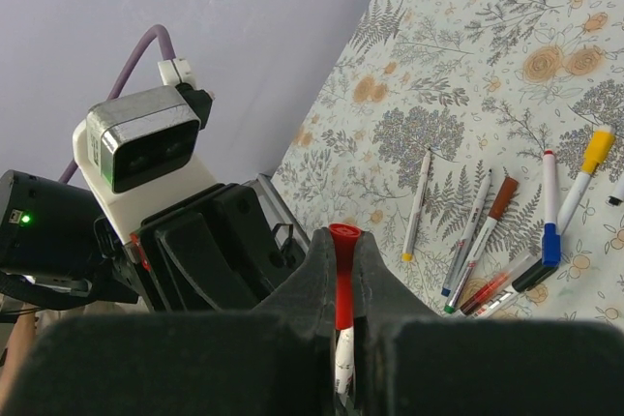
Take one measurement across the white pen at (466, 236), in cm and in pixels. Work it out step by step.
True size: about 12.6 cm
Opposite edges: (444, 295), (491, 174)
Apparent size = sqrt((491 - 444)^2 + (295 - 174)^2) = 130 px
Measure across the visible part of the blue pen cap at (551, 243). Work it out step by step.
True size: about 3.5 cm
Opposite edges: (551, 223), (551, 266)
Apparent size = 266 - 223 = 43 px
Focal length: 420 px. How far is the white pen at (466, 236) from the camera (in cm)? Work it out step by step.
Depth = focal length * true size / apparent size = 420 * 12.6 / 130 = 40.7 cm
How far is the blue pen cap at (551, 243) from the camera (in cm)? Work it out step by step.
Depth = focal length * true size / apparent size = 420 * 3.5 / 43 = 34.2 cm
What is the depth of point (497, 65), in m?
0.452
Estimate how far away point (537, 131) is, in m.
0.392
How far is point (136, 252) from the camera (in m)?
0.198
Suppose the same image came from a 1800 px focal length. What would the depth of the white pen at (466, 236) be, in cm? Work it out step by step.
Depth = focal length * true size / apparent size = 1800 * 12.6 / 130 = 174.5 cm
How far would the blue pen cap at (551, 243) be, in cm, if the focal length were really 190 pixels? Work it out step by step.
Depth = focal length * true size / apparent size = 190 * 3.5 / 43 = 15.5 cm
